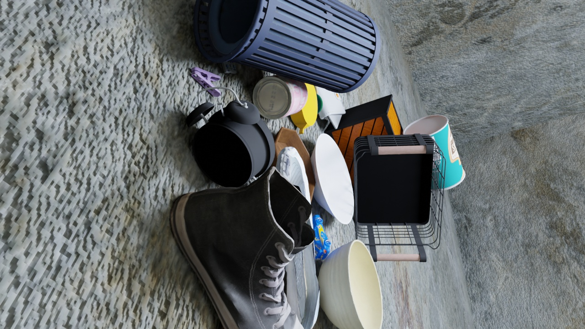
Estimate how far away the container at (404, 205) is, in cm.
83.6
